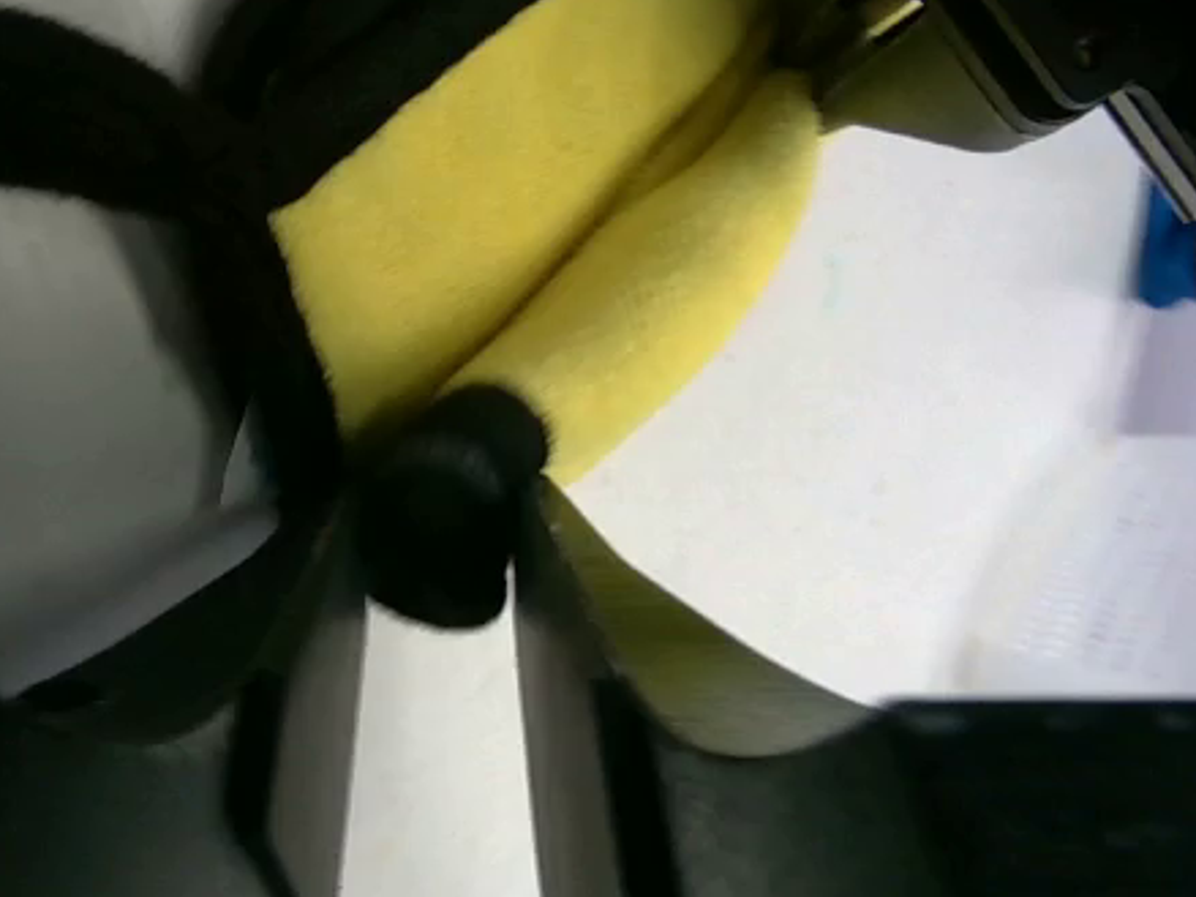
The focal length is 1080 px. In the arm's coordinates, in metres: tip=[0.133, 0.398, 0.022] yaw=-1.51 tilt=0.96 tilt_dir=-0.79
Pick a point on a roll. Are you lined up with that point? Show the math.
Roll: pixel (442, 505)
Where the gripper would land if it went straight down: (431, 497)
Error right in the image: about -0.008 m
Error up in the image: about 0.004 m
Image right, in the arm's axes = (cos(yaw), sin(yaw)) = (cos(-1.51), sin(-1.51)) = (0.061, -0.998)
Image up, in the arm's axes = (-sin(yaw), cos(yaw)) = (0.998, 0.061)
Move = error right * image right + error up * image up = -0.008 * (0.061, -0.998) + 0.004 * (0.998, 0.061) = (0.004, 0.008) m
New position = tip + move = (0.133, 0.398) + (0.004, 0.008) = (0.137, 0.406) m
Length of the move = sqrt(0.004^2 + 0.008^2) = 0.009 m
Lined up (within 0.02 m)? 0.009 < 0.02, so yes
